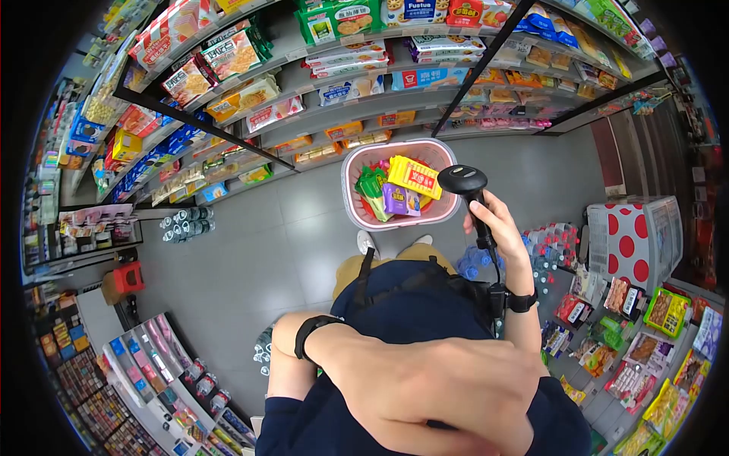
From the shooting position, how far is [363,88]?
2.263 ft

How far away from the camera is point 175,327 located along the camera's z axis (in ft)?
4.802

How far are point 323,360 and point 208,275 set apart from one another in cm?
231.6

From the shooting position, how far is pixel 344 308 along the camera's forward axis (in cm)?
50.5

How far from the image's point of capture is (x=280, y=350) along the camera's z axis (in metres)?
0.307

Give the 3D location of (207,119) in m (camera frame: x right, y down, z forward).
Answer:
(-0.586, -0.411, 0.568)

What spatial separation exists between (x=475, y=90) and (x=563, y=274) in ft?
4.374

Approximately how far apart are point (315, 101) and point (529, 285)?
34.10 inches

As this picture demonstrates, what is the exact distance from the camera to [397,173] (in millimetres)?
804

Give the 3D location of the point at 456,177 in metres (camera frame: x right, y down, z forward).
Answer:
(0.136, -0.105, 0.379)

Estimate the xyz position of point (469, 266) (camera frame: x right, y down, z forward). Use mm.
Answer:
(579, 173, 1387)

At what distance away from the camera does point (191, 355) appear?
1.504 meters

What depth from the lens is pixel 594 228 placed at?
1426mm

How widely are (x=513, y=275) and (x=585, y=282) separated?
109.2 cm

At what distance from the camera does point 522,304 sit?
0.363 meters

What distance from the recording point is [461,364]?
0.331 ft
